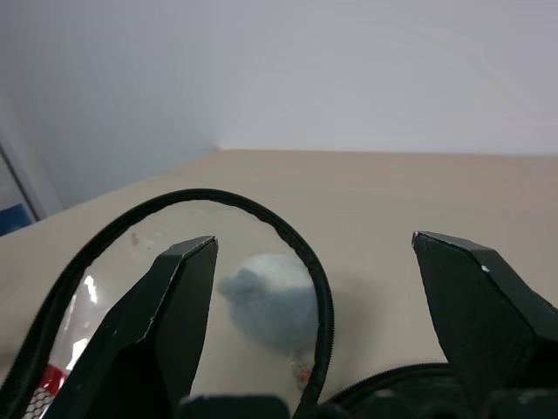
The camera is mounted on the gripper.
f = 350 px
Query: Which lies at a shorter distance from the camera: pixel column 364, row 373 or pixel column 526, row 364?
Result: pixel column 526, row 364
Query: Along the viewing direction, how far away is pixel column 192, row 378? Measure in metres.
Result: 0.078
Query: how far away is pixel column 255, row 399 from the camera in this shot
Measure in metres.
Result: 0.048
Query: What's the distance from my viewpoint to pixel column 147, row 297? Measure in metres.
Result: 0.065
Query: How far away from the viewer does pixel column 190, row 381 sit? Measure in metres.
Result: 0.076
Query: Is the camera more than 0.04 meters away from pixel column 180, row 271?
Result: Yes.
